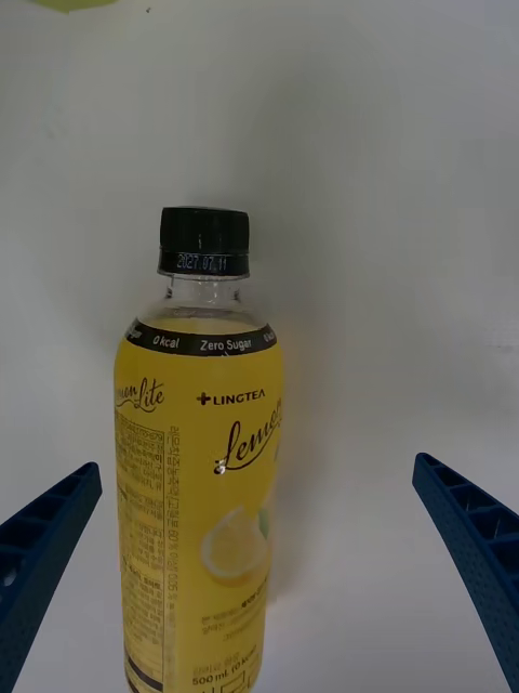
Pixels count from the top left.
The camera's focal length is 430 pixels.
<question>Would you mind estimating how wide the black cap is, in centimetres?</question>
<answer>3.0</answer>
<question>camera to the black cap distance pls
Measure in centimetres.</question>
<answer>13.7</answer>
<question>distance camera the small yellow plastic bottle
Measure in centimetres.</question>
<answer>14.0</answer>
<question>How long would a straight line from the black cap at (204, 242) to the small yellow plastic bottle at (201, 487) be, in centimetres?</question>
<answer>8.1</answer>
